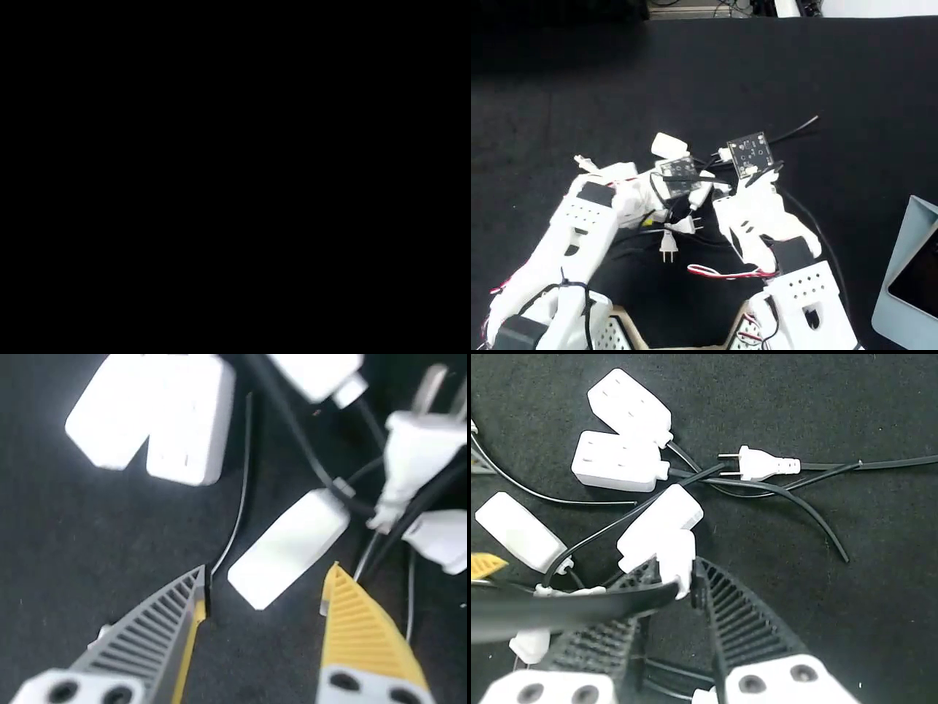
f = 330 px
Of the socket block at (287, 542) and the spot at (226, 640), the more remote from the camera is the spot at (226, 640).
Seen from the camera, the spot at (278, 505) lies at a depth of one hundred fifty-one millimetres.
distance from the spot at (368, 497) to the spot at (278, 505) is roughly thirty-seven millimetres
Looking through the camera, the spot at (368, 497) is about one hundred thirty-six millimetres away.
